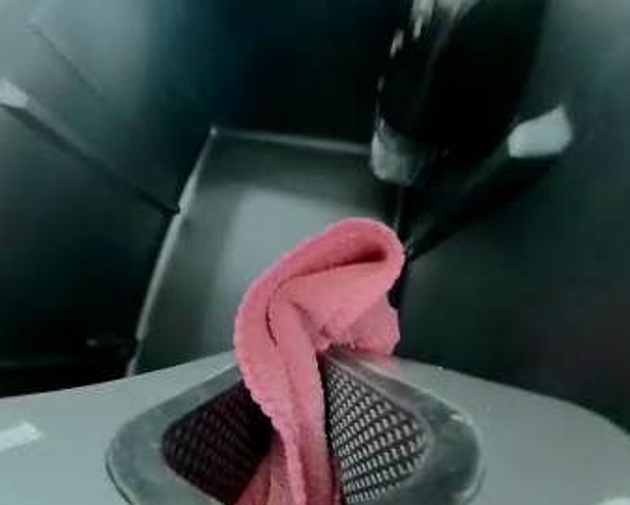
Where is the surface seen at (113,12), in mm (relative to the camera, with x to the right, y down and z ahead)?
(-180, -209, 160)

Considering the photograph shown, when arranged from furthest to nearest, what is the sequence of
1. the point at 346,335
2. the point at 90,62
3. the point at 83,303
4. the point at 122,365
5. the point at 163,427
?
the point at 122,365 > the point at 83,303 > the point at 90,62 > the point at 346,335 > the point at 163,427

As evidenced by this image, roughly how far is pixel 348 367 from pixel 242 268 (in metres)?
0.273

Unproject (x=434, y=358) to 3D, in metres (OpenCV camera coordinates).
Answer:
(0.070, 0.063, 0.159)

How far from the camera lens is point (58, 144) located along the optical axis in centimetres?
17.1

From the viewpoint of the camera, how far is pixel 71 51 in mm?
146

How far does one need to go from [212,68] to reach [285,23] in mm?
113

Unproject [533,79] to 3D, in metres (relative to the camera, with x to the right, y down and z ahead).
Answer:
(0.086, -0.063, 0.081)

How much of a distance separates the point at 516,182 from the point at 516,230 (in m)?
0.019

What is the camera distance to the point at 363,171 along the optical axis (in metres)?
0.351

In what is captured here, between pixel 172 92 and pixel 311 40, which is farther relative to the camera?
pixel 172 92

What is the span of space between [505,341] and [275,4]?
0.856 ft

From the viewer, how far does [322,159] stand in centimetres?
35.9

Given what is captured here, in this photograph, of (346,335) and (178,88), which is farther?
(178,88)

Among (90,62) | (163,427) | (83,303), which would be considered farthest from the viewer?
(83,303)

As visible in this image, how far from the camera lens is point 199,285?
0.343 meters

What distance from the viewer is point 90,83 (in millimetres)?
177

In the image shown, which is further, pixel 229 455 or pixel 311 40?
pixel 311 40

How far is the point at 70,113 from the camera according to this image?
17.0cm

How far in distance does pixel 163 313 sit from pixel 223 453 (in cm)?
30.9

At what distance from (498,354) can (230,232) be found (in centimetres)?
31.9

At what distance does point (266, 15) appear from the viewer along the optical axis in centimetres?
18.3

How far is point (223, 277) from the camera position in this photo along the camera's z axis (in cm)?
34.4
